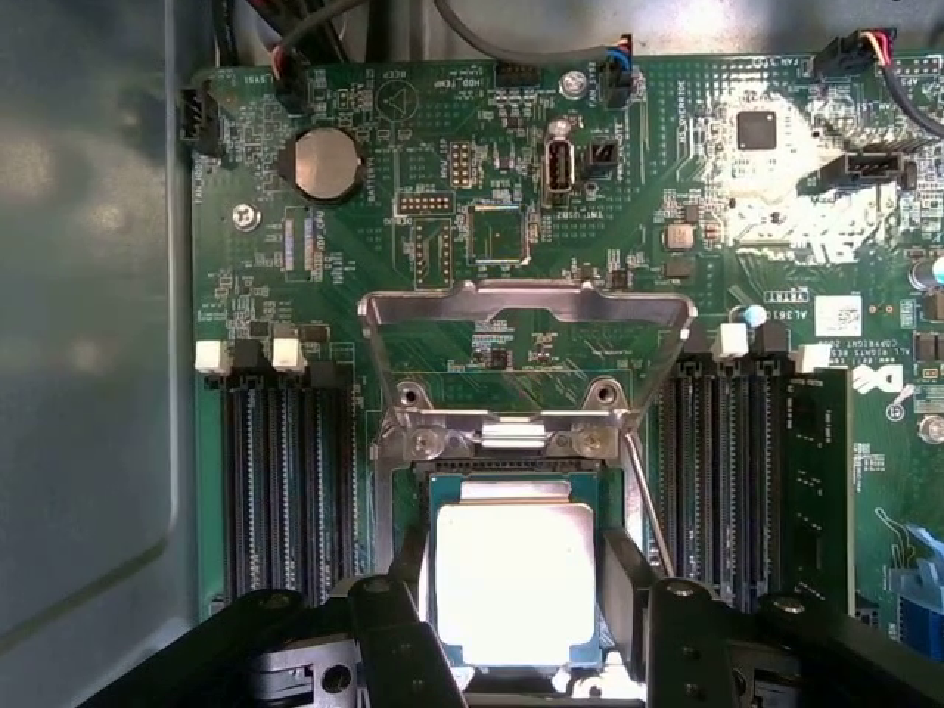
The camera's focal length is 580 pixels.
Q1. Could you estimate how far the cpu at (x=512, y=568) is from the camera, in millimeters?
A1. Close to 139mm.

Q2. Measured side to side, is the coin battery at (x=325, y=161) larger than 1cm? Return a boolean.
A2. true

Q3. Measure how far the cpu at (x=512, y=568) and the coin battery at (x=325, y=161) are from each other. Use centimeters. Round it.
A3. Just about 12cm.

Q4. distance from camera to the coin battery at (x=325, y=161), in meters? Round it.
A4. 0.16m, roughly.

